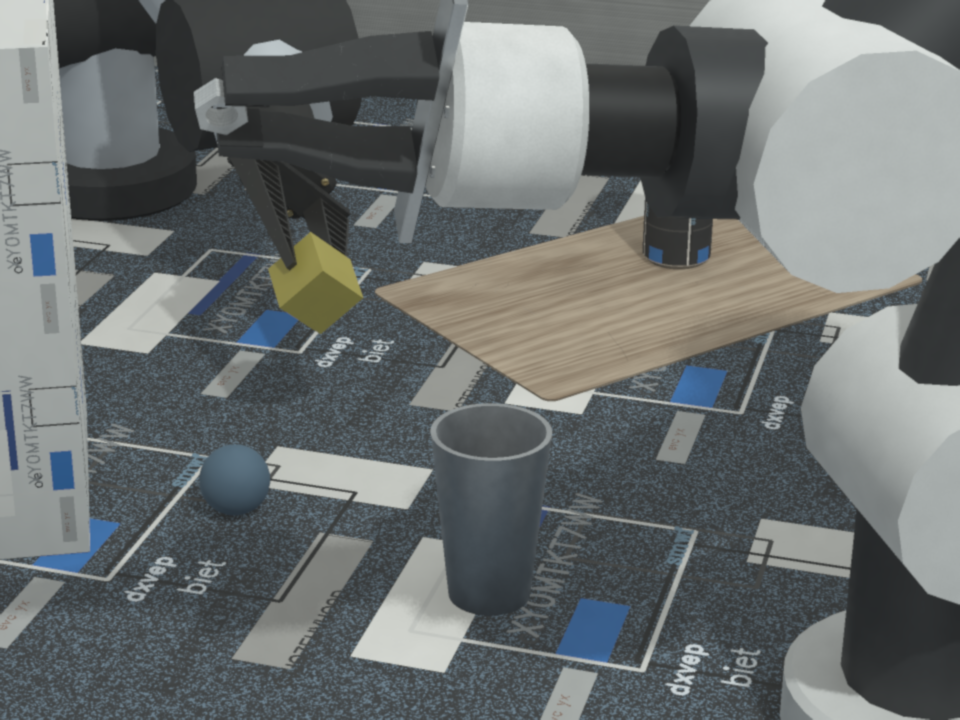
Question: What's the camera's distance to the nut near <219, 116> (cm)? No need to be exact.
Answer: about 84 centimetres

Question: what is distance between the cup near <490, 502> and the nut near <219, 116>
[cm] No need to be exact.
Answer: about 35 centimetres

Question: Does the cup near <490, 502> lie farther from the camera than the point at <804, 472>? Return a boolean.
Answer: false

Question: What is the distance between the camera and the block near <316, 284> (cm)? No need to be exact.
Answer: about 129 centimetres

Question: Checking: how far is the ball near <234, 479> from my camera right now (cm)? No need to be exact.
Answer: about 124 centimetres

